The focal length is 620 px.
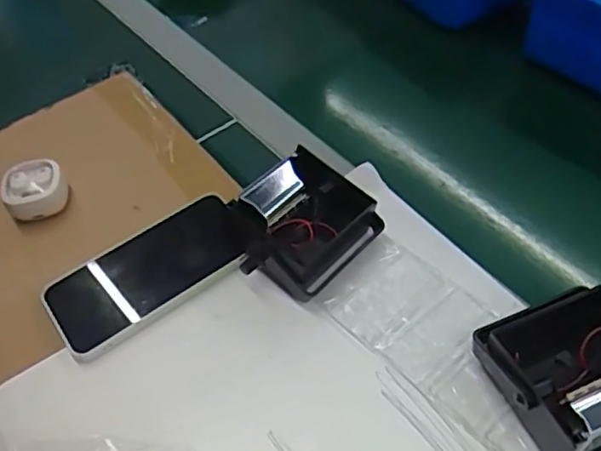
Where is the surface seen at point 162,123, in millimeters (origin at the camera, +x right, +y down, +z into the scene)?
(-134, -99, 604)

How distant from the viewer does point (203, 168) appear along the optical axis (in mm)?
541

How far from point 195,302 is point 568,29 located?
486 mm

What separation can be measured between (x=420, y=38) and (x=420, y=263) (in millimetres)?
364

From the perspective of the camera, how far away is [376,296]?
459mm

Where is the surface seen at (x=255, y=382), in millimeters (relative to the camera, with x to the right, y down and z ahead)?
(-30, 106, 421)

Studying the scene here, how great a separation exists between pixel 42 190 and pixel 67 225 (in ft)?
0.116

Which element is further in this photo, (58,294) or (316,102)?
(316,102)

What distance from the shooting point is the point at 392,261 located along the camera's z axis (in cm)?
48.0

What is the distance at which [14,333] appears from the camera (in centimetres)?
46.3

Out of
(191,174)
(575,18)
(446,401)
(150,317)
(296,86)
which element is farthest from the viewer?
(296,86)

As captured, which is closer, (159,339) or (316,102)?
(159,339)

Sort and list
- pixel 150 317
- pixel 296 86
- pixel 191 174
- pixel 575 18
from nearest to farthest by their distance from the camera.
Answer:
pixel 150 317
pixel 191 174
pixel 575 18
pixel 296 86

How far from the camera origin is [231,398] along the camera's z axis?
414 mm

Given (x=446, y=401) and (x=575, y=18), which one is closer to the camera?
(x=446, y=401)

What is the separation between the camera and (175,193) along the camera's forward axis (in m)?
0.532

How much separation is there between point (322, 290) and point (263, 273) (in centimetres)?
4.5

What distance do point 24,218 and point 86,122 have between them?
134 mm

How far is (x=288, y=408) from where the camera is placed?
0.408 m

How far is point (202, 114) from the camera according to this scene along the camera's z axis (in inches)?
24.27

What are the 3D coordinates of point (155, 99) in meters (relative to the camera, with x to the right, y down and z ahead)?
(-0.149, -0.130, 0.640)

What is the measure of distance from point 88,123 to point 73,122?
17 mm

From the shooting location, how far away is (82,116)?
0.627 metres
